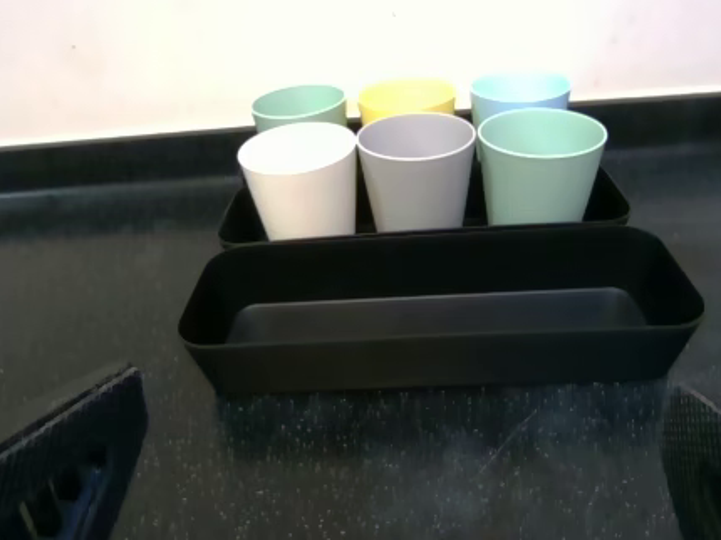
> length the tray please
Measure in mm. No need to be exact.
268 mm.
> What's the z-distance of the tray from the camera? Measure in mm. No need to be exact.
274 mm.
